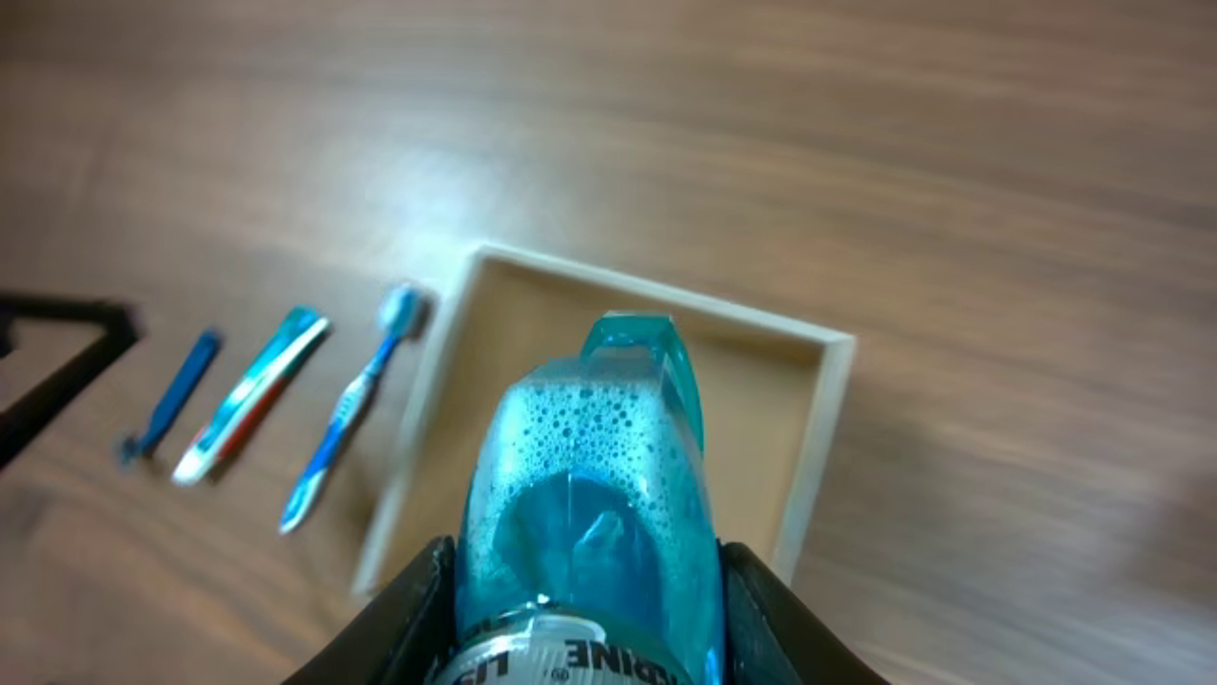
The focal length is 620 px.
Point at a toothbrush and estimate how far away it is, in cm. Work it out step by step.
Position in the image: (404, 303)
Opposite edges: (300, 524), (413, 289)
Size in pixels = √((413 − 300)² + (524 − 289)²) = 261 px
Actual size ≈ 17.8 cm
Depth = focal length × actual size ÷ size in pixels = 620 × 17.8 ÷ 261 = 42.3 cm
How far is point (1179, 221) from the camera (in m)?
0.335
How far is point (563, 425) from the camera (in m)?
0.086
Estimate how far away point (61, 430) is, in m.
0.477
